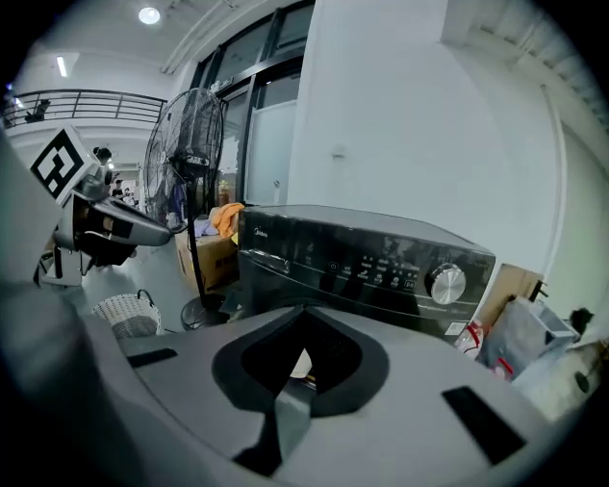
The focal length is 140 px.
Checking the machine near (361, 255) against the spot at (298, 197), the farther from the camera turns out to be the spot at (298, 197).
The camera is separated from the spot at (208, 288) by 113 centimeters.
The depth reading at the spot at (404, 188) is 76 centimeters.
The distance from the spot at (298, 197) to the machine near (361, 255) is 95 centimeters.
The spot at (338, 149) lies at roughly 87 centimeters from the camera.
